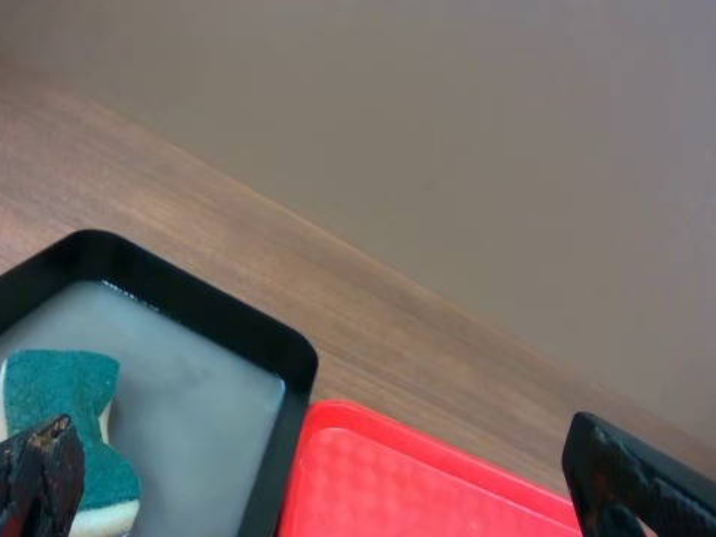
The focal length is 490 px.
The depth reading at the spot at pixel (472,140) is 55 centimeters.
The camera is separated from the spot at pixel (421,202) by 59 centimeters.
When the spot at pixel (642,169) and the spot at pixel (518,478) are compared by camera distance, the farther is the spot at pixel (642,169).
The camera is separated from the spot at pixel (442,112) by 54 centimeters.
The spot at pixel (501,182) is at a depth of 57 centimeters.
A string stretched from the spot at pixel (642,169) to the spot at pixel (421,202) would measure 24 centimeters.
